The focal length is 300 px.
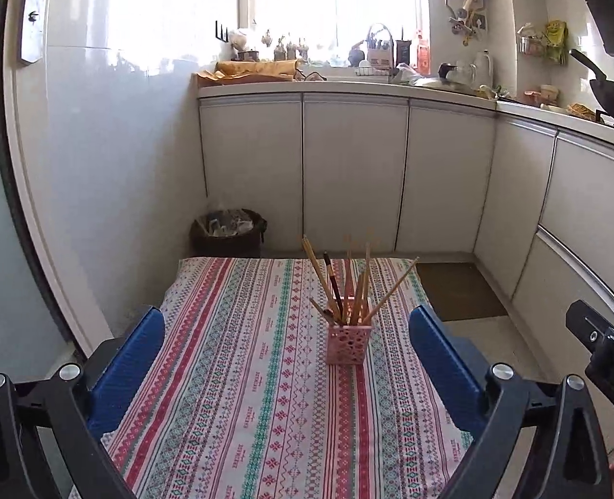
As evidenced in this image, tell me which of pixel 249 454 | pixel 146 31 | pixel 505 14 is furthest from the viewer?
pixel 505 14

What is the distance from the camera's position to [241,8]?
4.249 feet

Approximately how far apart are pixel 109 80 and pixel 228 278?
549 mm

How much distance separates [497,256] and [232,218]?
108.5 cm

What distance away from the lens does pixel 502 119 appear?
36.71 inches

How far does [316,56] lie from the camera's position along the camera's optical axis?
1.409 meters

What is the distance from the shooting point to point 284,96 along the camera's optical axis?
984 millimetres

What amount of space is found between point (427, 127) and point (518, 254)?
1.932 ft

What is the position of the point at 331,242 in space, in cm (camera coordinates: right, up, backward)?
(10.2, 2.8, -127.6)

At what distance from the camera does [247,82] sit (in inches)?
37.52

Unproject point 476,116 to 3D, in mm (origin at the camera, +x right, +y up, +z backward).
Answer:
(684, 510, -975)

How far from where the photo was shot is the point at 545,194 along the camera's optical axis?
0.736 meters

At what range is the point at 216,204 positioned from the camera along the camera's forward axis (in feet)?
3.906

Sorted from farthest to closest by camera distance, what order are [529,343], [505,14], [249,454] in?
[505,14] > [529,343] > [249,454]

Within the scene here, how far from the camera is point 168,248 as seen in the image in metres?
0.864

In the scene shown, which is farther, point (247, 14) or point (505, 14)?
point (247, 14)

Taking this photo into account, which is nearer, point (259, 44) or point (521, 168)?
point (521, 168)

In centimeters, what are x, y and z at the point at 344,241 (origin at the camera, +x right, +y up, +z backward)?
(16.0, 3.3, -127.1)

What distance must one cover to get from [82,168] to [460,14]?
1.828 m

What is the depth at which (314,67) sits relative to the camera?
1412 mm

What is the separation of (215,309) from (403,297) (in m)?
0.418

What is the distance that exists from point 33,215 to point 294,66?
1148 mm

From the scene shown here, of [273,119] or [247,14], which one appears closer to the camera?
[273,119]
